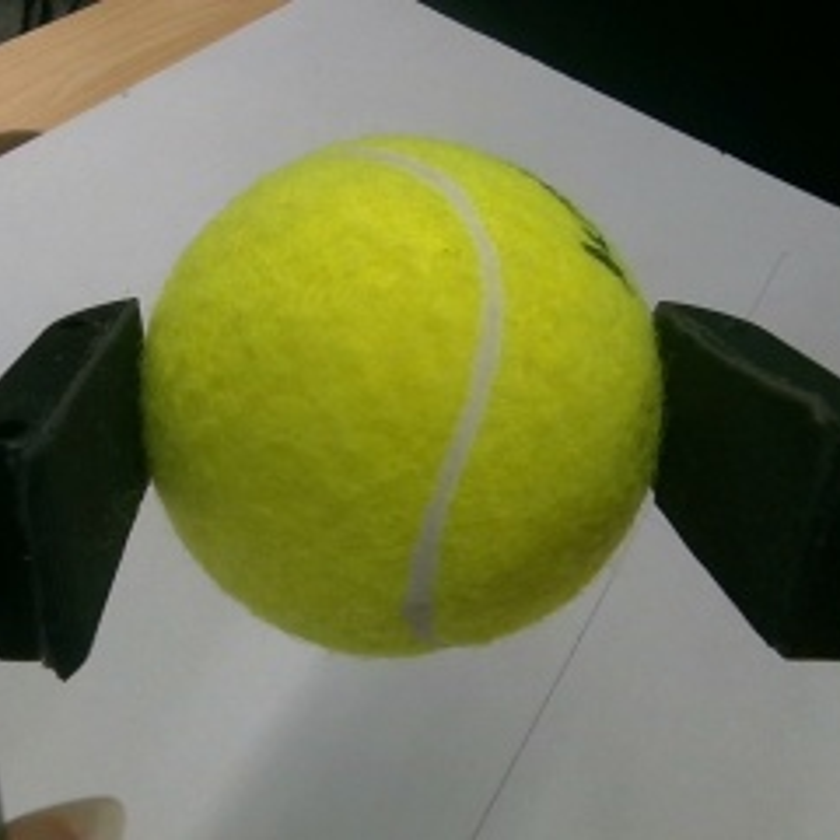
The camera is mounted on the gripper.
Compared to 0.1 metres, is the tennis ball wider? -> No
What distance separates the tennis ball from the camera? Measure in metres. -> 0.066
